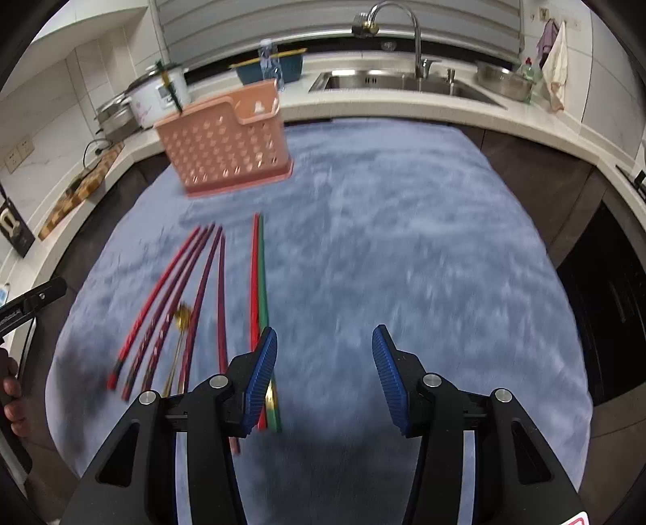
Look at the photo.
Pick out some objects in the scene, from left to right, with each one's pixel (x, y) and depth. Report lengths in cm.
red chopstick: [153, 360], 19.0 cm
gold spoon: [182, 316], 21.1 cm
red chopstick: [184, 378], 17.8 cm
red chopstick: [198, 245], 28.1 cm
red chopstick: [234, 445], 14.4 cm
pink plastic basket: [235, 139], 28.9 cm
red chopstick: [254, 334], 20.1 cm
green chopstick: [272, 409], 16.1 cm
stainless steel sink: [338, 79], 76.3 cm

